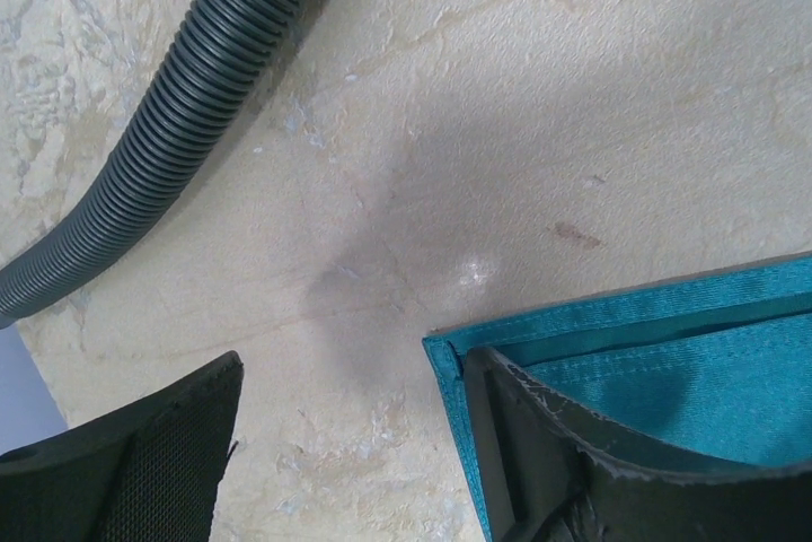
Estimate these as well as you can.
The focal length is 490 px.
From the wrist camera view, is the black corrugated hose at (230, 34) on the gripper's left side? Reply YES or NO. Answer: YES
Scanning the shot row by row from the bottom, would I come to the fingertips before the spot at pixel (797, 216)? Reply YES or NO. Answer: YES.
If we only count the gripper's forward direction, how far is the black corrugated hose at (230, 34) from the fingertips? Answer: Close to 58 millimeters.
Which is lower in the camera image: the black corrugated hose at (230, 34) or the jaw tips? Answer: In the camera image, the jaw tips appear lower than the black corrugated hose at (230, 34).
